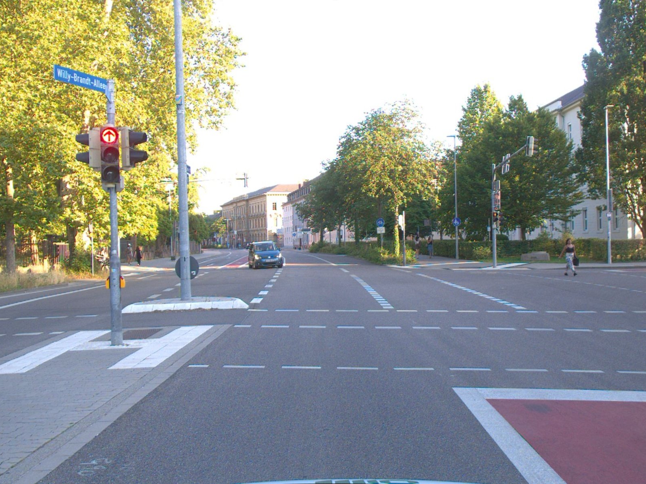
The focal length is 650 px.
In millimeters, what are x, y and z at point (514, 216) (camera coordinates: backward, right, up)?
(-48562, 14352, 1799)

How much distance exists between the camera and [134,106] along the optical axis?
36.2m

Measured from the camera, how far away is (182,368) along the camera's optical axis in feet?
26.5

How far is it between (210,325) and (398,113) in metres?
32.8

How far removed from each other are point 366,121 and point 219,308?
122 ft

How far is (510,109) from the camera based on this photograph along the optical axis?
4795 cm

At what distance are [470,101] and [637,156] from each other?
1944 cm

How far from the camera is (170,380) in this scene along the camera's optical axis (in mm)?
7324

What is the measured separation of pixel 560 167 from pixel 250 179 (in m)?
21.1

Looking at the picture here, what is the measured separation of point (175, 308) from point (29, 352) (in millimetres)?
5638

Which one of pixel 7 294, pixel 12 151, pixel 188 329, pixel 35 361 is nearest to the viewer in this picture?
pixel 35 361

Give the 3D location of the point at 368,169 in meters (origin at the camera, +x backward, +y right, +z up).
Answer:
(-44.46, 3.12, 4.71)

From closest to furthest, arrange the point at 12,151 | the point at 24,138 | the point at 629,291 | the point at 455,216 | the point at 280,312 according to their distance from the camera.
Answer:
the point at 280,312 → the point at 629,291 → the point at 12,151 → the point at 24,138 → the point at 455,216

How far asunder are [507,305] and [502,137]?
3269 centimetres

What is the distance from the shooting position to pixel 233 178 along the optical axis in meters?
41.5

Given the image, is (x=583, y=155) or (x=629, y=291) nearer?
(x=629, y=291)

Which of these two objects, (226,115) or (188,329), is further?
(226,115)

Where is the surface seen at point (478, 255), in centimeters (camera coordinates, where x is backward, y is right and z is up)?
(-4472, 1072, -92)

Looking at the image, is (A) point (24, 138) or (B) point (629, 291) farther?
(A) point (24, 138)

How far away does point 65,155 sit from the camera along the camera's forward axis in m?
27.2

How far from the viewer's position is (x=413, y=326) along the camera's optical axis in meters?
12.0

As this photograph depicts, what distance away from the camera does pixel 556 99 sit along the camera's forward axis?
212 feet

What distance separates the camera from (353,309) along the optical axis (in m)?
15.2
